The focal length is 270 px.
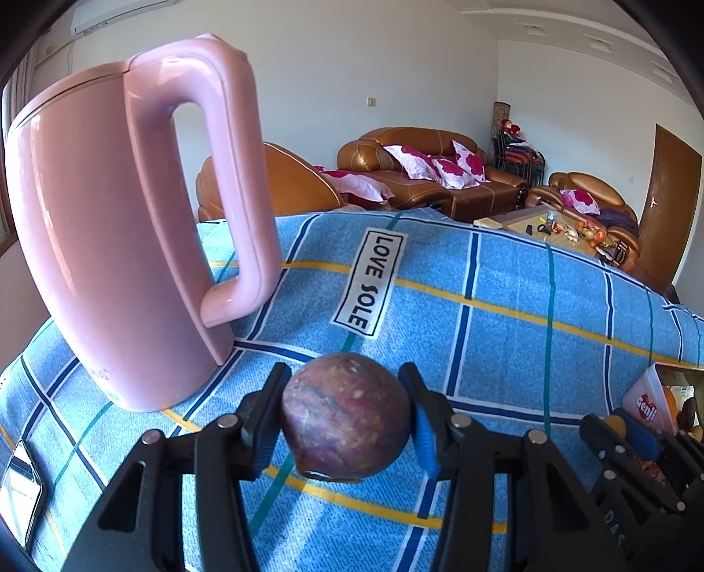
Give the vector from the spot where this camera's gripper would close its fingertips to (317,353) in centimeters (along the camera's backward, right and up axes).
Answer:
(-5.0, -1.8, -0.1)

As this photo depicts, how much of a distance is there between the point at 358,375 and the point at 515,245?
0.204 m

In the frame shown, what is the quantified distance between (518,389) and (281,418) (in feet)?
0.532

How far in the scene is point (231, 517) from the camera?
0.041 m

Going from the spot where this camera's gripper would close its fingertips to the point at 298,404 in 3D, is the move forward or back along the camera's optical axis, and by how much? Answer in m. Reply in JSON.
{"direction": "back", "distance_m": 0.048}

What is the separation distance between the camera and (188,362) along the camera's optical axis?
0.155 metres

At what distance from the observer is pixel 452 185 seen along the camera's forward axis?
1951 millimetres

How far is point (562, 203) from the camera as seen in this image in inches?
82.49

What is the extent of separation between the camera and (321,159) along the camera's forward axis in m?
2.071

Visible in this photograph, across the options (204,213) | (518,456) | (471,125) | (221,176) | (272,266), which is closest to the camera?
(518,456)

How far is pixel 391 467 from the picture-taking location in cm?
12.4

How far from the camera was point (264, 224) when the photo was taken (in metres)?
0.124

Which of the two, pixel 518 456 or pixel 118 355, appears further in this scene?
pixel 118 355

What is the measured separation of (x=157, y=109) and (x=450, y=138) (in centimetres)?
309.6

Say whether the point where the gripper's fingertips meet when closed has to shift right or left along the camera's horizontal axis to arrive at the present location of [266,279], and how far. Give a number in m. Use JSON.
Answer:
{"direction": "left", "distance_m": 0.041}

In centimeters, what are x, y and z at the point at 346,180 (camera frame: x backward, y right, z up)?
(-117.3, 0.8, 56.3)

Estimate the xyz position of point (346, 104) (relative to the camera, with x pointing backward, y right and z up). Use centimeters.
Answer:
(-188.8, 2.3, 170.1)

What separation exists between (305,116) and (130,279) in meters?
2.230

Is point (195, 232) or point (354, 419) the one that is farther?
point (195, 232)

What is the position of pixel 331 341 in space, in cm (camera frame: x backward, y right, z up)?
(-18.6, -0.9, -2.8)

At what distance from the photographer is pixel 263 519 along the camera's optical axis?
0.318 feet

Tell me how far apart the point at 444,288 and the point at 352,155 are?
2.146 m

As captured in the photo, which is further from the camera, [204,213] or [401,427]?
[204,213]

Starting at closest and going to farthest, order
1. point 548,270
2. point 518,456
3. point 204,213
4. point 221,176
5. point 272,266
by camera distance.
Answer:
point 518,456, point 221,176, point 272,266, point 548,270, point 204,213

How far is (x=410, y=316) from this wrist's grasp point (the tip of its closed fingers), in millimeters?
80

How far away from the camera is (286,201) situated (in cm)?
79.4

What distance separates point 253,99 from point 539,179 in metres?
4.143
